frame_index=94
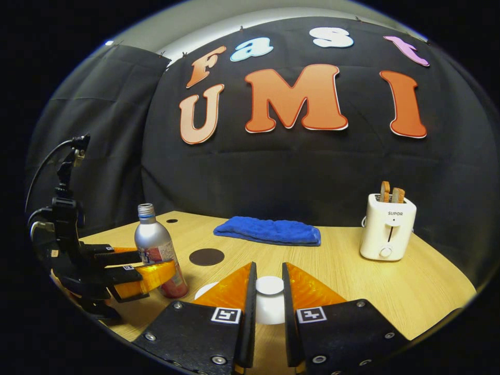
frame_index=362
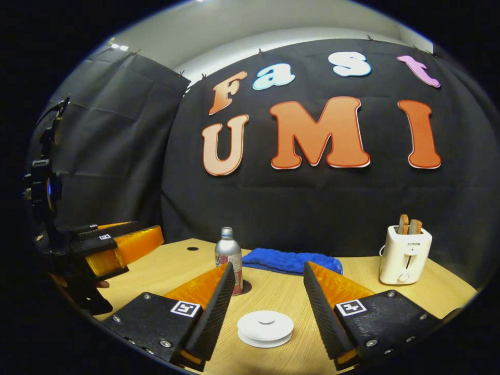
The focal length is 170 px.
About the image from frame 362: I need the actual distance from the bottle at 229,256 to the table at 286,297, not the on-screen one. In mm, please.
204 mm
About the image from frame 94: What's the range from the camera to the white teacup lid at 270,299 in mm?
96 mm
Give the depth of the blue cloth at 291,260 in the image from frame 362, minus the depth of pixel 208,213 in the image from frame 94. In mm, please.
-265 mm
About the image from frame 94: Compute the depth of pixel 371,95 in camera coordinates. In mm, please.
363 mm
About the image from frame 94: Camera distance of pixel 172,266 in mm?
221 mm
